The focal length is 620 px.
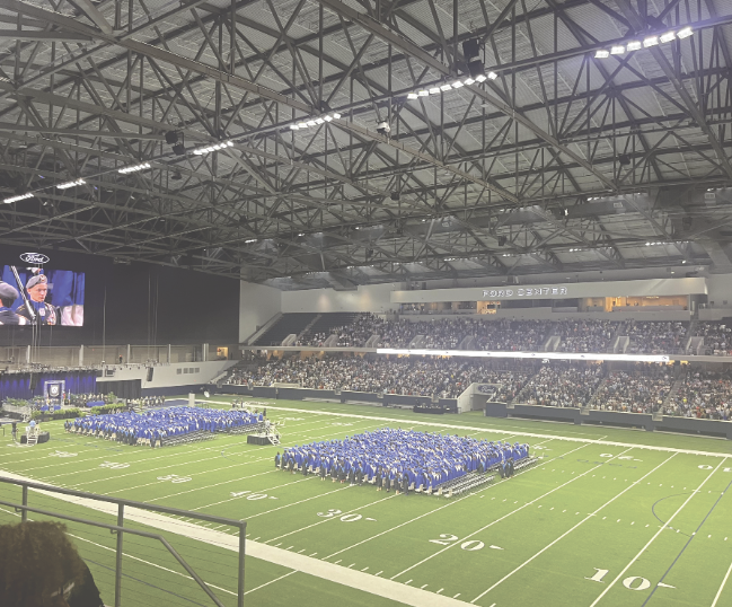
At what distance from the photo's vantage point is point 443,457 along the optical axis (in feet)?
74.8

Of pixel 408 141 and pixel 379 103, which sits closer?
pixel 379 103

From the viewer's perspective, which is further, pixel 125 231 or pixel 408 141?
pixel 125 231

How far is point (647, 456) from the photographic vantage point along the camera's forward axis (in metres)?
27.8

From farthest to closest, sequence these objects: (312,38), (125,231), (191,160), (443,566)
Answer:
(125,231)
(191,160)
(312,38)
(443,566)

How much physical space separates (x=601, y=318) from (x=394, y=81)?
1333 inches

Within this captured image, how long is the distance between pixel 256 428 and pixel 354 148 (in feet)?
54.5

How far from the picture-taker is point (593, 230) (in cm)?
3422

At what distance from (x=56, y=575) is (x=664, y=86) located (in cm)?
2229

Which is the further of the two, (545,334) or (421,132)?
(545,334)

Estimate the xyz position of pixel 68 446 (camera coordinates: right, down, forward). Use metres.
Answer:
(-14.27, 6.84, 29.56)

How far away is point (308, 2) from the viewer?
55.4ft

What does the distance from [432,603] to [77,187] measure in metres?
30.7

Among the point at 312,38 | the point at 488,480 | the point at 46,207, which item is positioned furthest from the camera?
the point at 46,207

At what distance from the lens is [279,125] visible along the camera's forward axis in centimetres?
1898

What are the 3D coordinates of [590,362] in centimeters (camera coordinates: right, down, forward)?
(1697, 448, 4662)

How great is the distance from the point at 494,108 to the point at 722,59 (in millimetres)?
7367

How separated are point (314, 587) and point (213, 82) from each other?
55.4ft

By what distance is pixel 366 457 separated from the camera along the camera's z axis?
22719 millimetres

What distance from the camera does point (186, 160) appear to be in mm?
30094

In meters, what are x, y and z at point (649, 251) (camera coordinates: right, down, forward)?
(19.92, -3.69, 43.41)

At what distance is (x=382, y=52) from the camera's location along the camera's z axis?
19391 millimetres

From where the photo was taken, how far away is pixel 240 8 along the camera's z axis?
55.3ft
